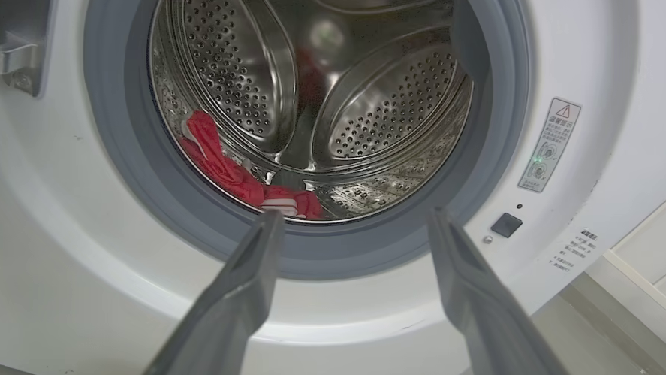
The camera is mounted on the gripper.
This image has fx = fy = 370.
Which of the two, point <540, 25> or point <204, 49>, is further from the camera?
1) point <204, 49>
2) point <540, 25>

1

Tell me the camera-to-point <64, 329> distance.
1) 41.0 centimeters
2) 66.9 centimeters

1

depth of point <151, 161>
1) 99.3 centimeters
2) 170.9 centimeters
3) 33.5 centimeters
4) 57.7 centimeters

3

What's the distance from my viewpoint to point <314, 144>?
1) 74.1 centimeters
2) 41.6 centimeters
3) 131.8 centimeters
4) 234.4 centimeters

1

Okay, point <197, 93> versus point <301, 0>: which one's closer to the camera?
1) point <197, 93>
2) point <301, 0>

2

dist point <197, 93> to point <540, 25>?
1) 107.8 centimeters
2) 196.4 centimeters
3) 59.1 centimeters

3

